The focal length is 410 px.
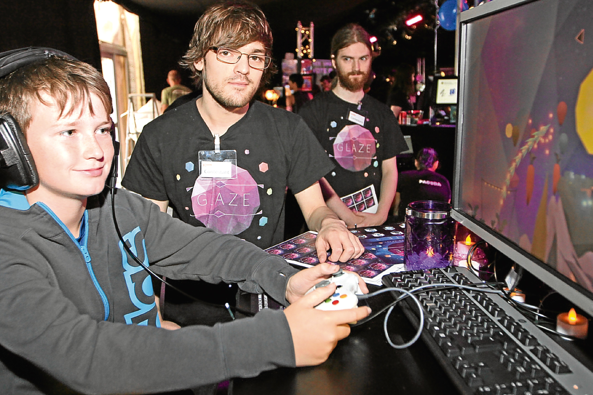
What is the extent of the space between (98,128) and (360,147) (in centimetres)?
176

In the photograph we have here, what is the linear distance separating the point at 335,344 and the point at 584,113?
544mm

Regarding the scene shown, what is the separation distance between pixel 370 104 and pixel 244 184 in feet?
4.26

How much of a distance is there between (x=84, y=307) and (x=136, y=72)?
719cm

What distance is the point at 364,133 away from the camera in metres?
2.48

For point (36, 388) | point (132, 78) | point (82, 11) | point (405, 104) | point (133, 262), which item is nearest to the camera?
point (36, 388)

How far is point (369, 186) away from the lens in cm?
246

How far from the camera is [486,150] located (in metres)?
1.00

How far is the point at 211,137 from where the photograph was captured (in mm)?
1587

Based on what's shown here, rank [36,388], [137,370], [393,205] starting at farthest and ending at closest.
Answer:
[393,205]
[36,388]
[137,370]

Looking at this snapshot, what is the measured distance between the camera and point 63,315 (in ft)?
2.24

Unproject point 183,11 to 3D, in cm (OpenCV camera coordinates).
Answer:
(-207, -341, 737)

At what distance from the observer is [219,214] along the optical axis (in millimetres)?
1563

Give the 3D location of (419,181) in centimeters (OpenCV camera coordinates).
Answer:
(75, -10, 254)

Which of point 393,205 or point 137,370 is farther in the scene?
point 393,205

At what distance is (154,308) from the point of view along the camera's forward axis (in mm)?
1177

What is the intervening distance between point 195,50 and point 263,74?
1.01ft

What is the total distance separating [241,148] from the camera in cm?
159

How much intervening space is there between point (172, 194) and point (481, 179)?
1.11 metres

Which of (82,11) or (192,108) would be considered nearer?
(192,108)

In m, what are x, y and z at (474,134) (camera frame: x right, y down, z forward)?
(0.45, -0.16, 1.05)

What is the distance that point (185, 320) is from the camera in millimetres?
1424

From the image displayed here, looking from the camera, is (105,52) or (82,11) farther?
(105,52)
